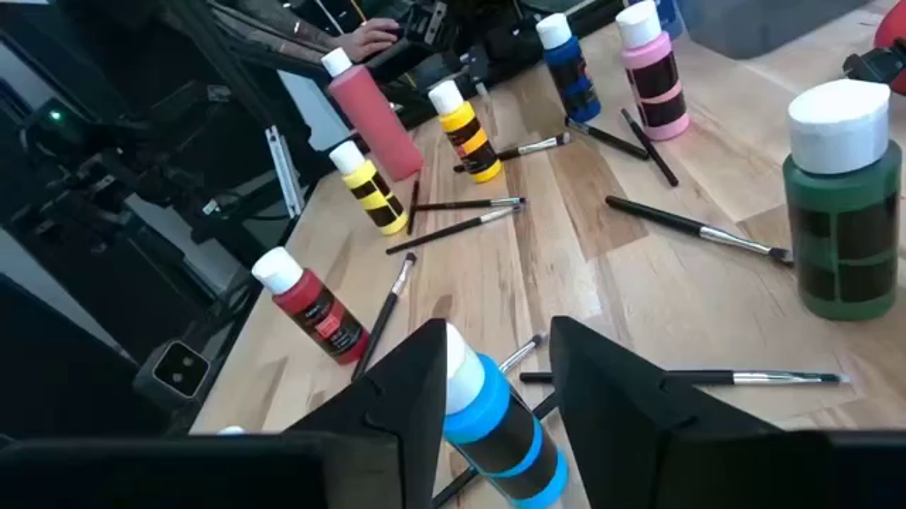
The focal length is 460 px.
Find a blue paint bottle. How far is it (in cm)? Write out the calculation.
Pixel: (564, 58)
Edges: (551, 74), (584, 62)
Span in the image = √((584 − 551)² + (74 − 62)²) = 35 px
True span ≈ 3.2 cm
Distance = focal length × true span ÷ span in the image = 460 × 3.2 ÷ 35 = 42.1 cm
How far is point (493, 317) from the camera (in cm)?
31.3
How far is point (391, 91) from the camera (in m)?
0.689
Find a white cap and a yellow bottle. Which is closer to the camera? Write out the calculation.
White cap: at (838, 112), depth ≈ 15.1 cm
Yellow bottle: at (460, 125), depth ≈ 43.1 cm
Compare the depths: 15.1 < 43.1
Answer: white cap
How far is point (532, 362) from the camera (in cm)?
26.7
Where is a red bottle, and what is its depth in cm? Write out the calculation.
Pixel: (306, 301)
Edges: (262, 256), (361, 353)
Span in the image = √((361 − 262)² + (353 − 256)²) = 139 px
True span ≈ 10.2 cm
Distance = focal length × true span ÷ span in the image = 460 × 10.2 ÷ 139 = 33.8 cm
